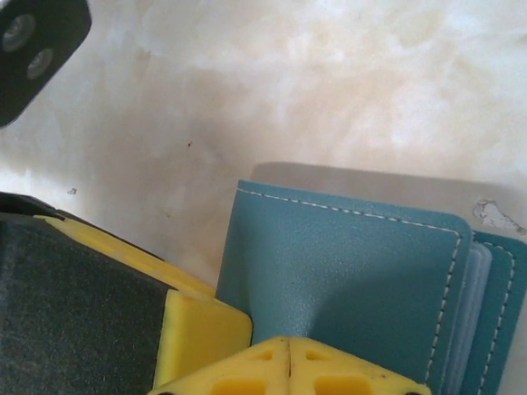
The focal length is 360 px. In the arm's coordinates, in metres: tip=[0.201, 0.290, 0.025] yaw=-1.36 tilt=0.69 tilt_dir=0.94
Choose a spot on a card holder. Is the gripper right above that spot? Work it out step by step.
Card holder: pixel (359, 276)
Spot straight below the gripper: (321, 337)
Offset right in the image ≈ 0.017 m
Offset up in the image ≈ 0.021 m
Image right, in the arm's axes = (cos(yaw), sin(yaw)) = (cos(-1.36), sin(-1.36)) = (0.209, -0.978)
Image up, in the arm's axes = (-sin(yaw), cos(yaw)) = (0.978, 0.209)
Move = offset right × image right + offset up × image up = 0.017 × (0.209, -0.978) + 0.021 × (0.978, 0.209) = (0.024, -0.012) m
Target = tip + move = (0.201, 0.290) + (0.024, -0.012) = (0.225, 0.278) m
Distance to move = √(0.024² + (-0.012)²) = 0.027 m
Lined up (within 0.02 m)? 0.027 ≥ 0.02, so no
